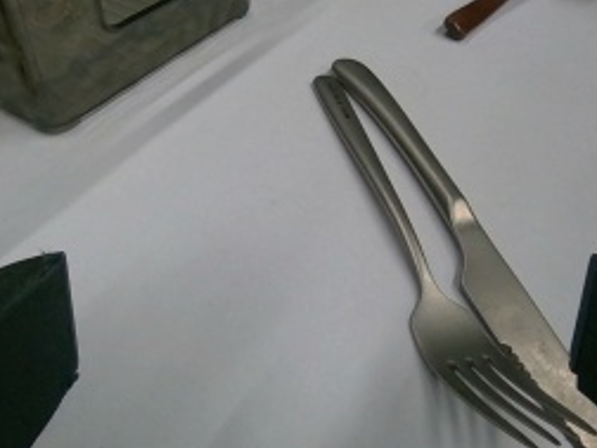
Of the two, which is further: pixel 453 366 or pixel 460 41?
pixel 460 41

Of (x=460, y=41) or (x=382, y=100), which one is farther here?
(x=460, y=41)

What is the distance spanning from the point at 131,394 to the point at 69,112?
0.126 m

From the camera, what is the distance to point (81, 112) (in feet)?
0.705

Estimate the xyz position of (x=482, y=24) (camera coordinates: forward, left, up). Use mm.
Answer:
(329, -114, 124)

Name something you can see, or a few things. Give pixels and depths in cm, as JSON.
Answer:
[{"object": "metal fork", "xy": [420, 273], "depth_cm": 18.2}, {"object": "serrated table knife", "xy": [484, 273], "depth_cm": 18.3}]

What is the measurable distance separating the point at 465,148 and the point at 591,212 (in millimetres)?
58

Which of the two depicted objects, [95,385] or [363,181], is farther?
[363,181]

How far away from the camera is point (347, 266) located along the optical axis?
18.2 cm

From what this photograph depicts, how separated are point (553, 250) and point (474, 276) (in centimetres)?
4.1

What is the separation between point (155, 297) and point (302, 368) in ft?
0.172

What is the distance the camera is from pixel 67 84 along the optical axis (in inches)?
7.97

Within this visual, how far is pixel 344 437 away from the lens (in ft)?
0.461

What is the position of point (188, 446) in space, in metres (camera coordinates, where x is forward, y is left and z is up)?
(0.133, 0.029, -0.059)

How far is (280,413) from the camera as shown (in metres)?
0.143

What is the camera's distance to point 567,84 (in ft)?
0.948

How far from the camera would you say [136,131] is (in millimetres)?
220

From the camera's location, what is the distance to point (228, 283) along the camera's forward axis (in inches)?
6.74
